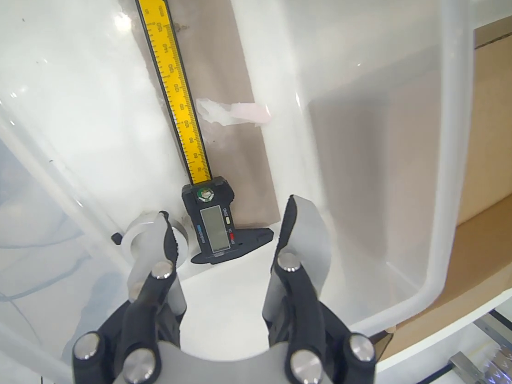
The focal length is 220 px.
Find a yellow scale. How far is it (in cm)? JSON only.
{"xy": [153, 9], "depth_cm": 10.6}
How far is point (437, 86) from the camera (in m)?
0.066
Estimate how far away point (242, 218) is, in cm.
18.3
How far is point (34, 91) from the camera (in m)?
0.118
